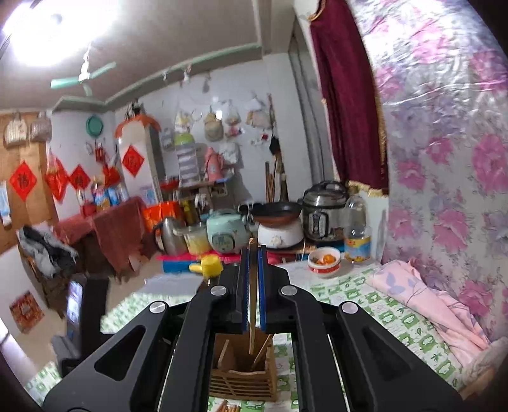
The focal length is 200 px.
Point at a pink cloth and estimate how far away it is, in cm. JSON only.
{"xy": [397, 279], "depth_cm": 39.7}
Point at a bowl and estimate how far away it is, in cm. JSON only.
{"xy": [325, 271], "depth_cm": 59.1}
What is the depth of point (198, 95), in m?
2.242
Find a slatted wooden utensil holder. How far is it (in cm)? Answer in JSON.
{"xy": [231, 358], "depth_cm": 24.5}
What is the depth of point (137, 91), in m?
2.067
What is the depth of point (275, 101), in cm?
202.3
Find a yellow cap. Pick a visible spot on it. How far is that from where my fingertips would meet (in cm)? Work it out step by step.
Where the fingertips would meet: pixel (256, 256), depth ≈ 12.9 cm
Yellow cap: pixel (210, 268), depth ≈ 28.7 cm
Forward = object depth - fingertip depth = 28.7 - 12.9 = 15.8 cm
Right of the fingertips ≈ -6.9 cm
Down from the fingertips ≈ 6.5 cm
Distance = √(forward² + right² + down²) = √(15.8² + (-6.9)² + 6.5²) = 18.4 cm
